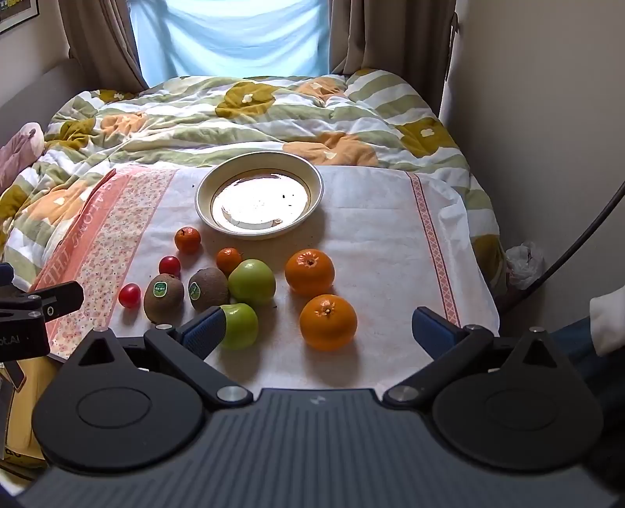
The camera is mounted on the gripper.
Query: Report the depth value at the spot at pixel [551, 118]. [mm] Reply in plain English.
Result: The estimated depth of the spot at pixel [551, 118] from the camera is 595mm.
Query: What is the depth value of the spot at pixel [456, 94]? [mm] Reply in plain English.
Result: In camera coordinates, the spot at pixel [456, 94] has a depth of 1186mm.
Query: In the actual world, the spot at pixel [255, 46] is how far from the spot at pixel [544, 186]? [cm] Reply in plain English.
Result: The distance separating the spot at pixel [255, 46] and the spot at pixel [544, 186] is roughly 154.9cm.
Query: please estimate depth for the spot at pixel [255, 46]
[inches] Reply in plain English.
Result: The spot at pixel [255, 46] lies at roughly 53.3in from the camera.
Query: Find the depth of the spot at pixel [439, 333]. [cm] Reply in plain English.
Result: Seen from the camera, the spot at pixel [439, 333] lies at a depth of 10.2cm.
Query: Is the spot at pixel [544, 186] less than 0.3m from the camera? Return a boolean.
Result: false
